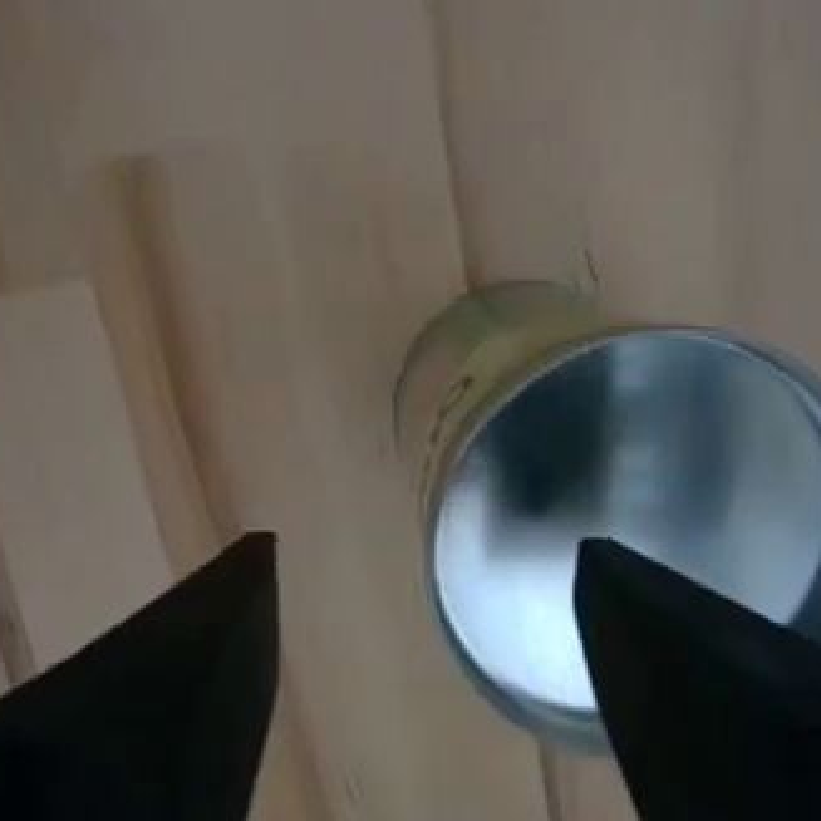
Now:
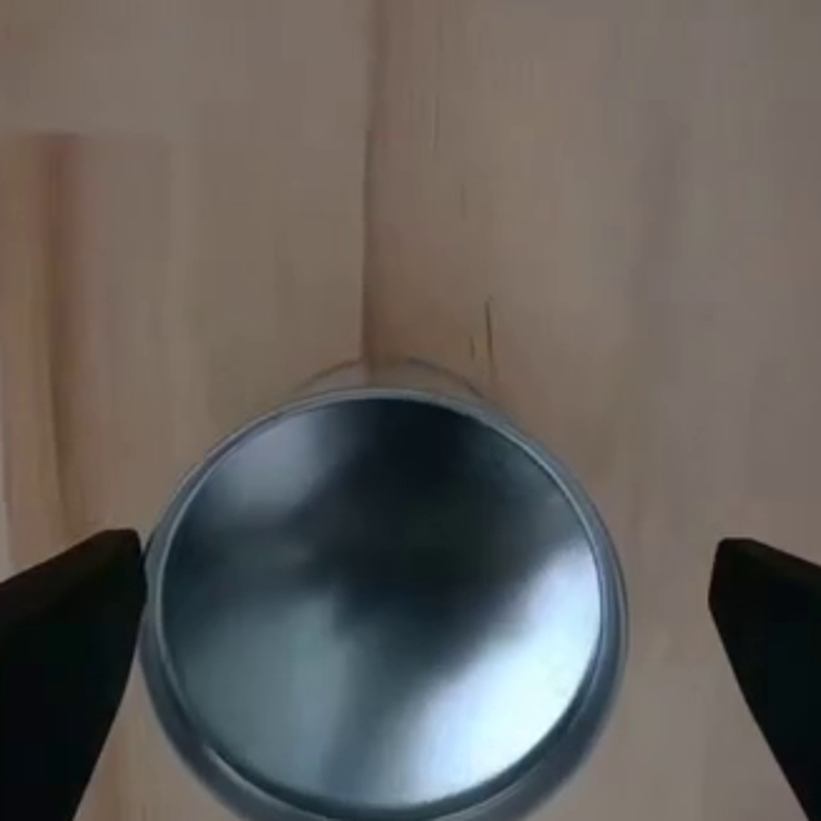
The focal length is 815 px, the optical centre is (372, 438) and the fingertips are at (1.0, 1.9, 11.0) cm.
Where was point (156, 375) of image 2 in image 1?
[274, 368]
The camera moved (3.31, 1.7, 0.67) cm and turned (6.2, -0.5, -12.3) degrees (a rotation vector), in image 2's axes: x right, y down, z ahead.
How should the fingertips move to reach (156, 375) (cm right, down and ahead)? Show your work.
In image 1: (274, 368)
Lens distortion: small
With the camera's turn undone = (274, 368) rotated by (-6.2, 0.5, 12.3) degrees = (289, 437)
Disparity in x = 289 − 156 = 133 px
Pixels from centre = 289 − 372 = -83 px
Depth = (focal length × move right − pixels from centre × move ahead) / disparity = (815 × 3.31 − (-83) × 0.67) / 133 = (2697.65 − (-55.61)) / 133 = 2753.26 / 133 = 20.7 cm
Right of the camera = (x − centre x) × depth / focal length = (156 − 372) × 20.7 / 815 = -5.5 cm
Down from the camera = (y − centre y) × depth / focal length = (375 − 438) × 20.7 / 815 = -1.6 cm
From the fingertips = (right, down, depth) − fingertips = (-5.5, -1.6, 20.7) − (1.0, 1.9, 11.0) = (-6.5, -3.5, 9.7) cm
If I closed now, would that point be between the fingertips? no
